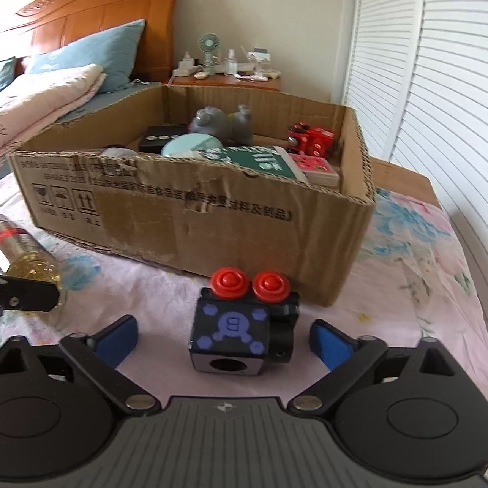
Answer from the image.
8.5 cm: is the black cube toy seen at 241,327 wider than that? Return a boolean.
false
Work out how far the cardboard box is from the camera's viewpoint. Round it.
14 cm
Work out which of the red toy car and the black cube toy seen at 241,327 is closer to the camera.
the black cube toy
